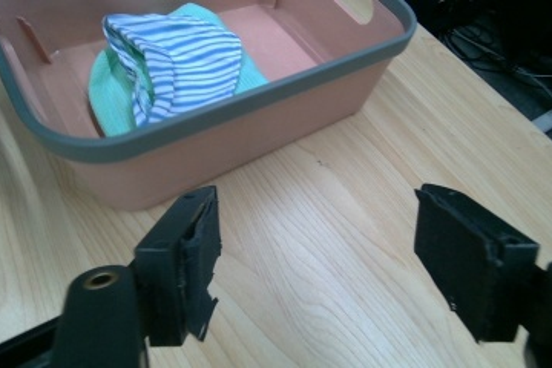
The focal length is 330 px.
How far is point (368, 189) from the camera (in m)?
0.277
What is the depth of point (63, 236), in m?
0.214
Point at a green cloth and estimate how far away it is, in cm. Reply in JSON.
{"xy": [109, 82], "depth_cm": 27.0}
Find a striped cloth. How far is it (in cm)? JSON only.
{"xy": [180, 52], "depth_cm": 27.0}
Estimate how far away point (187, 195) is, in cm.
9.2
